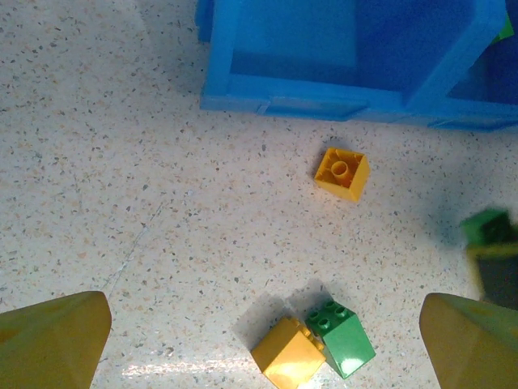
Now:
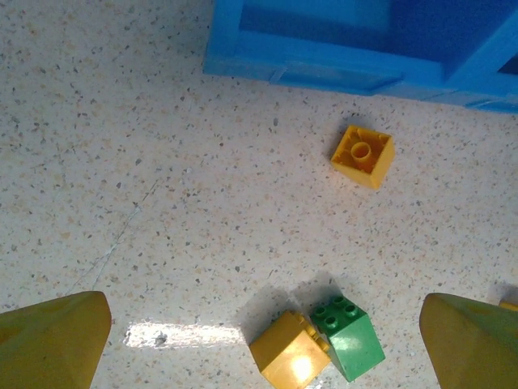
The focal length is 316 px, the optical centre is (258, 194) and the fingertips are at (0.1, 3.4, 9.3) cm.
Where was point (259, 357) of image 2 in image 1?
[260, 360]
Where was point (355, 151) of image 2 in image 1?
[335, 170]
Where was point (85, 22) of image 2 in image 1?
[98, 71]
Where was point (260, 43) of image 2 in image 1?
[248, 83]
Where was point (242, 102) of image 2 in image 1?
[234, 132]
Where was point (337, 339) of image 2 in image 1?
[331, 340]
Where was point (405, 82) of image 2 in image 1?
[371, 108]
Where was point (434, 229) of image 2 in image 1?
[412, 236]
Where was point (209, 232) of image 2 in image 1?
[209, 247]
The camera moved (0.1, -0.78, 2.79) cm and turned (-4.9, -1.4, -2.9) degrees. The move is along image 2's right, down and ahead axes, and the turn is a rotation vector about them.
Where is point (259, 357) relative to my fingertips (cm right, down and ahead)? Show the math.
Same point in image 1: (260, 360)
Lens distortion: small
Corrected for the turn = (260, 360) rotated by (4.9, 1.4, 2.9) degrees = (260, 327)
Parallax in y = 327 - 357 = -30 px
Pixels from centre = 327 - 194 = 133 px
Depth = (focal length · move down - pixels from centre · move ahead) / parallax = (316 · (-0.78) - 133 · 2.79) / (-30) = (-246.48 - 371.07) / (-30) = -617.55 / (-30) = 20.6 cm
Right of the camera = (x - centre x) · depth / focal length = (259 - 258) · 20.6 / 316 = 0.1 cm
Down from the camera = (y - centre y) · depth / focal length = (357 - 194) · 20.6 / 316 = 10.6 cm
From the fingertips = (right, down, depth) - fingertips = (0.1, 10.6, 20.6) - (0.1, 3.4, 9.3) = (0.0, 7.2, 11.3) cm
Would closing now pinch that exact spot? no
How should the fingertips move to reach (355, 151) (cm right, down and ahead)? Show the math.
Same point in image 1: (335, 170)
Lens distortion: small
Corrected for the turn = (335, 170) rotated by (4.9, 1.4, 2.9) degrees = (346, 147)
Parallax in x = 346 - 355 = -9 px, too small to triangulate
Depth ≈ 22.2 cm
Right of the camera = (x - centre x) · depth / focal length = (355 - 258) · 22.2 / 316 = 6.8 cm
Down from the camera = (y - centre y) · depth / focal length = (151 - 194) · 22.2 / 316 = -3.0 cm
From the fingertips = (right, down, depth) - fingertips = (6.8, -3.0, 22.2) - (0.1, 3.4, 9.3) = (6.7, -6.4, 12.9) cm
Would closing now pinch that exact spot? no
